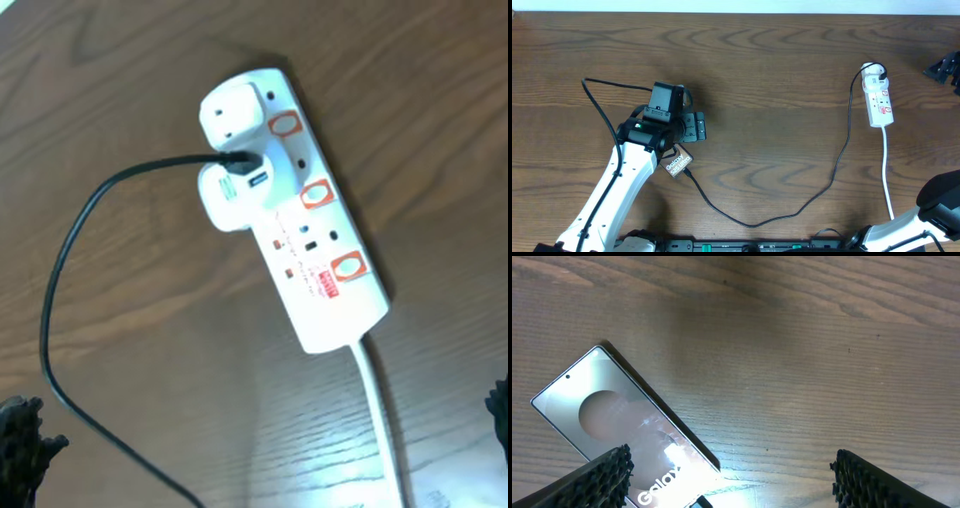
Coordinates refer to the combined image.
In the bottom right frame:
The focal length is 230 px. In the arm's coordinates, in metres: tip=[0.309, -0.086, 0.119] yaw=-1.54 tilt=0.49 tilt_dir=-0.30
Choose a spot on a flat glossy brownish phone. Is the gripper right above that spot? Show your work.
Flat glossy brownish phone: pixel (617, 421)
Spot straight below the gripper: (714, 416)
Error right in the image ≈ -0.087 m
Error up in the image ≈ 0.000 m
Image right, in the arm's axes = (cos(yaw), sin(yaw)) = (cos(-1.54), sin(-1.54)) = (0.031, -1.000)
Image up, in the arm's axes = (-sin(yaw), cos(yaw)) = (1.000, 0.031)
Move = error right * image right + error up * image up = -0.087 * (0.031, -1.000) + 0.000 * (1.000, 0.031) = (-0.003, 0.087) m
New position = tip + move = (0.309, -0.086) + (-0.003, 0.087) = (0.306, 0.001) m
Length of the move = sqrt((-0.003)^2 + 0.087^2) = 0.087 m
Lined up (within 0.02 m)? 0.087 >= 0.02, so no
